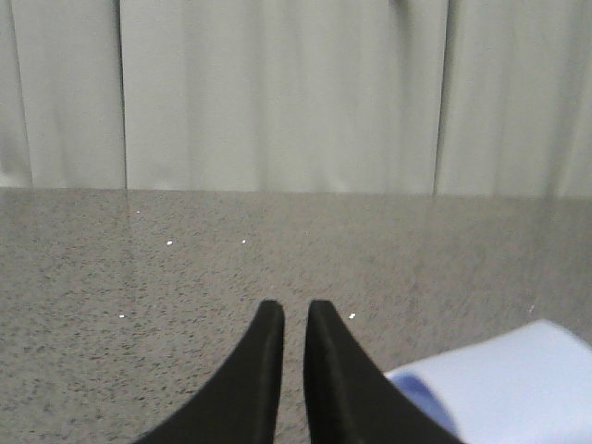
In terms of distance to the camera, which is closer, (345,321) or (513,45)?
(345,321)

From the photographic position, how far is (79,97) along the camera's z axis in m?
0.58

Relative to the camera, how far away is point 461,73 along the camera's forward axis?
62.7 cm

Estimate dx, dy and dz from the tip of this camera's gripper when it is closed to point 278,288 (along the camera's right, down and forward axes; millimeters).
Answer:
(-14, 37, 258)

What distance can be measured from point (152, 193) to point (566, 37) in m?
0.61

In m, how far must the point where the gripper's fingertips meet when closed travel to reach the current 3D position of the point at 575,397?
0.15

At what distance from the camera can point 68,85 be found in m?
0.57

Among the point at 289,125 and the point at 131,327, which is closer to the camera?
the point at 131,327

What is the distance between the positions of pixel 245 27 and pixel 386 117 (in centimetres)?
22.5

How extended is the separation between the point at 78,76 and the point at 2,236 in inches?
8.89

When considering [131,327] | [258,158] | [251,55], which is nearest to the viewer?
[131,327]

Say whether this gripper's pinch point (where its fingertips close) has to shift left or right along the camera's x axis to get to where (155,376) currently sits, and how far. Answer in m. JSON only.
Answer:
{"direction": "left", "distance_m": 0.081}

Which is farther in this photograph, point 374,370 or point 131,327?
point 131,327

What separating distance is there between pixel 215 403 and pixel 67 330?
279mm

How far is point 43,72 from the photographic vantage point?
0.56m

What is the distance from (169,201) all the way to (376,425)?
543mm

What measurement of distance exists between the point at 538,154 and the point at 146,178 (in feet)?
1.89

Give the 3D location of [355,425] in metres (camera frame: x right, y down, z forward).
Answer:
(0.008, 0.032, 0.065)

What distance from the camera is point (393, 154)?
66.2 centimetres

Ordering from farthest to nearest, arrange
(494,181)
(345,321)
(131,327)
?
(494,181) → (345,321) → (131,327)

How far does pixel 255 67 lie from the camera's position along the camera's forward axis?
60.7 cm

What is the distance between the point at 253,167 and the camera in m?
0.64

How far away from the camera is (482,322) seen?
342 mm

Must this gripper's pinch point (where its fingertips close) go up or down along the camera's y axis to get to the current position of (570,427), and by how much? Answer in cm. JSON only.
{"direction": "down", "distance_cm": 5.5}

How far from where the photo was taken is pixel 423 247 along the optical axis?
474 millimetres

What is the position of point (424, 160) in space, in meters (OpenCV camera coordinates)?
(0.185, -0.062, 0.662)

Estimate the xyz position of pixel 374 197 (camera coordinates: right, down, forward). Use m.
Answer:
(0.110, -0.008, 0.644)
